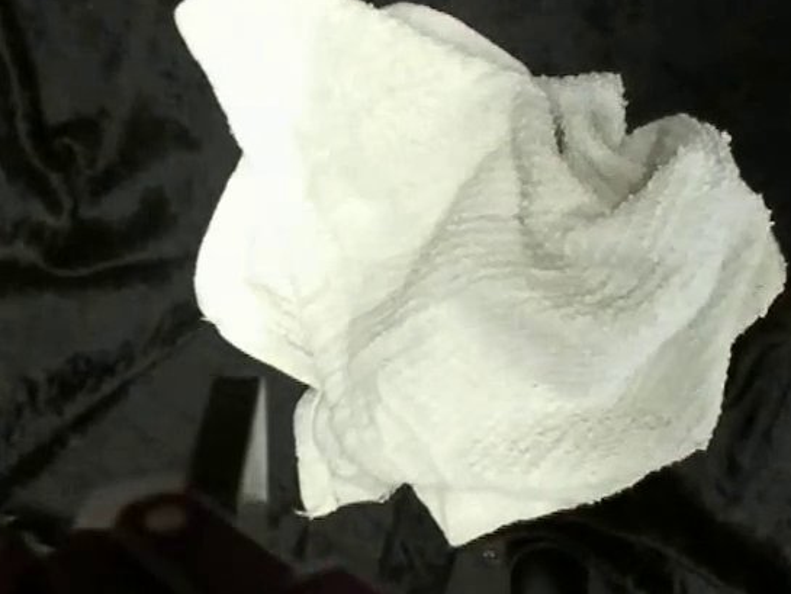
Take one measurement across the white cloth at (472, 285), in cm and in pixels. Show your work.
Actual span ≈ 18.2 cm
Edge pixels: (212, 223), (729, 348)
Span in pixels = sqrt((729 - 212)^2 + (348 - 223)^2) = 532 px
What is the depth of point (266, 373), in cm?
41.7
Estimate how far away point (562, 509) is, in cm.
37.6
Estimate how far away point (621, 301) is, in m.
0.298
